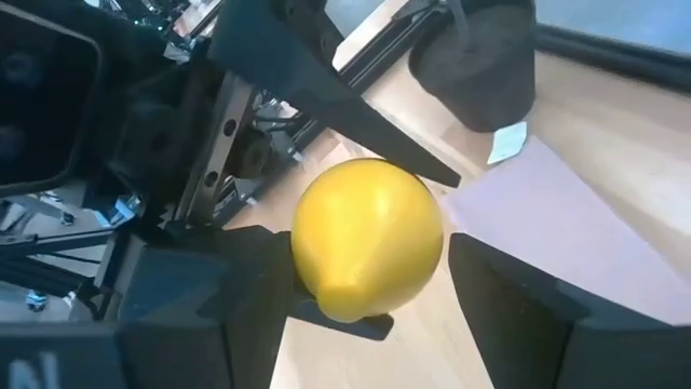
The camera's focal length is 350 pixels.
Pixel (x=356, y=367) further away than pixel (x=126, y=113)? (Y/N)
Y

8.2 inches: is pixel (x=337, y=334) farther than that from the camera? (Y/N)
Y

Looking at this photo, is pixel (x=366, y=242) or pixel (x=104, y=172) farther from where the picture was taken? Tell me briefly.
Ranking pixel (x=366, y=242) and pixel (x=104, y=172) by depth, the farther comes out as pixel (x=104, y=172).

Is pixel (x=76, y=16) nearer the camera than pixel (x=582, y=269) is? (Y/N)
Y

